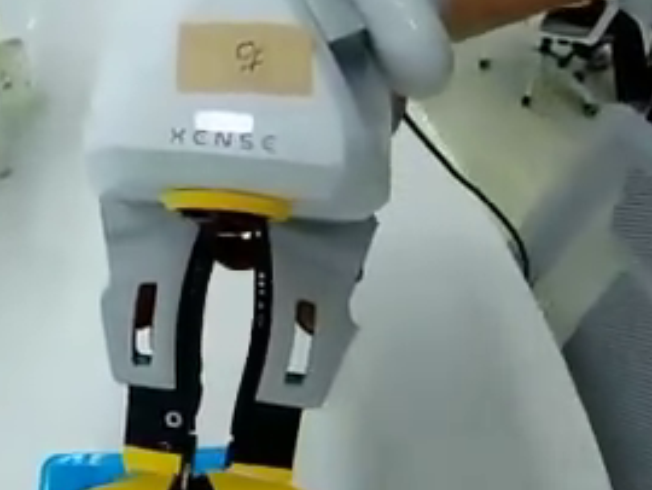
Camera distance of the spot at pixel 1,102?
22.7 inches

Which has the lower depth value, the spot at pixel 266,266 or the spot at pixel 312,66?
The spot at pixel 312,66

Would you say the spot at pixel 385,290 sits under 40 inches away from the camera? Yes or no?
Yes

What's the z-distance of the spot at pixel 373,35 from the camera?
4.0 inches

